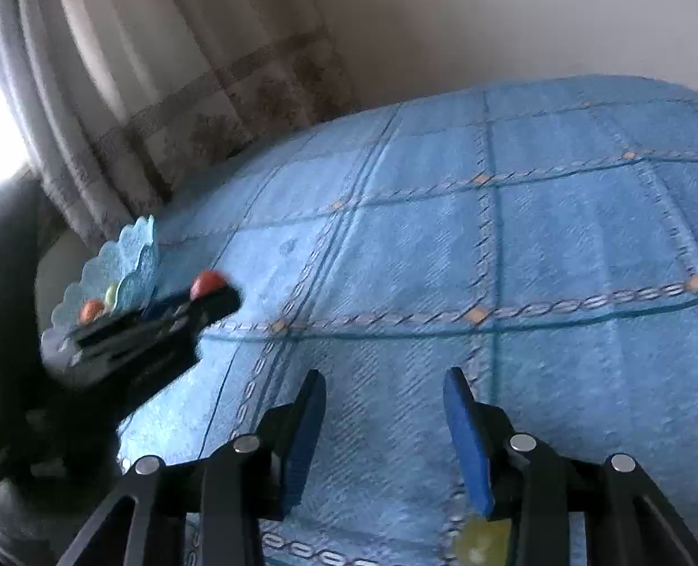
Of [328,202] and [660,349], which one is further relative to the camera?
[328,202]

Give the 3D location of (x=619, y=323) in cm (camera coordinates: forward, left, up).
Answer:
(12.4, -12.5, -1.9)

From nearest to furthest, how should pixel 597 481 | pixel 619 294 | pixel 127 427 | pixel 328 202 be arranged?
pixel 597 481
pixel 619 294
pixel 127 427
pixel 328 202

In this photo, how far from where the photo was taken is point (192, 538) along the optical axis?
0.128 meters

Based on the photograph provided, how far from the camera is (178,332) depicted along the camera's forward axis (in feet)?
0.431

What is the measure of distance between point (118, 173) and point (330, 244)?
410mm

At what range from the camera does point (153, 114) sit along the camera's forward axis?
1.585ft

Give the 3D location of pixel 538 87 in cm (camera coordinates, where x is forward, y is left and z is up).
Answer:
(35.1, -24.2, 26.2)

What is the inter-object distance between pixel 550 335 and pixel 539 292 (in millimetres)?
28

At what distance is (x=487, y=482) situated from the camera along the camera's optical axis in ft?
0.212

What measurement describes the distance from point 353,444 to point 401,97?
3.723 feet

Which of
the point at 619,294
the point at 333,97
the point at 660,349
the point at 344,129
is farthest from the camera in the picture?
the point at 333,97

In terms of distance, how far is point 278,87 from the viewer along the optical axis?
0.739 metres

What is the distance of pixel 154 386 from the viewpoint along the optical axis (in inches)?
4.55

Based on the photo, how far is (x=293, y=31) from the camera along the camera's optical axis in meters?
0.874

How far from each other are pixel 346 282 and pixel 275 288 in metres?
0.060

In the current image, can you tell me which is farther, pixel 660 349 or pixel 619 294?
pixel 619 294

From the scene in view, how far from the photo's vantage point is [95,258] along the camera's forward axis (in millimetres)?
382

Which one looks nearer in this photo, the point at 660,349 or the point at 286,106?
the point at 660,349

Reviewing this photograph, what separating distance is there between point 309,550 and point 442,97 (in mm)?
521

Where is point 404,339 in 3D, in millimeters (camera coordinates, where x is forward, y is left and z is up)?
(178, -29, -30)

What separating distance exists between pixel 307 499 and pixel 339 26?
120.3cm

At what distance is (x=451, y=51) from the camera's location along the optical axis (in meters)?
0.860
